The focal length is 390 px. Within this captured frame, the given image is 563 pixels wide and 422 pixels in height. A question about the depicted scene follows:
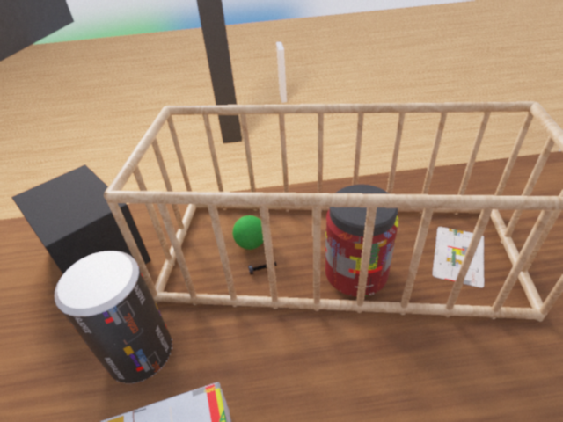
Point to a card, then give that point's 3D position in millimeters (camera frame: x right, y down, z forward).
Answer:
(454, 255), at (209, 54, 467)

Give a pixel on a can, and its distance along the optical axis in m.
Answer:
(115,316), 0.305 m

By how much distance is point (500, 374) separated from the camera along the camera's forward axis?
358mm

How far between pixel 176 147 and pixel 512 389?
442 mm

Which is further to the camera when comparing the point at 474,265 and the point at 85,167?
the point at 85,167

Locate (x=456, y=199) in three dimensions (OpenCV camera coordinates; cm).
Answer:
(13.8, -0.9, 30.4)

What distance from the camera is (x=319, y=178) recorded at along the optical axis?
0.503 meters

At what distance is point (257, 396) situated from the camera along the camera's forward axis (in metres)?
0.357

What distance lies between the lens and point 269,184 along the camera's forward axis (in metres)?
2.112

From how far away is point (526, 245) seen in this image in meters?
0.331

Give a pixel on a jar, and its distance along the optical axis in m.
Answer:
[351, 243], 0.374 m

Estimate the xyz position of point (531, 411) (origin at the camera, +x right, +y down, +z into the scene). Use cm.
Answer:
(21.6, 17.3, 33.3)

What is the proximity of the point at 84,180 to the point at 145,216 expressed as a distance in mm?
109

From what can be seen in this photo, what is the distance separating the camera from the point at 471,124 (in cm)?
245.2

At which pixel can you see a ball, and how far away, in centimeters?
(248, 232), 46.6 centimeters

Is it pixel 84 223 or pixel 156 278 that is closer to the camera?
pixel 84 223

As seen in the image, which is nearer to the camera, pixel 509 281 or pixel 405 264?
pixel 509 281

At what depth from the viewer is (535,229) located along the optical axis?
1.045 feet

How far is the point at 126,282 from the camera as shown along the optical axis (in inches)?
12.18

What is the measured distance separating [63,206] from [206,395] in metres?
0.270

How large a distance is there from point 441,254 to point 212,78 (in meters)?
1.966
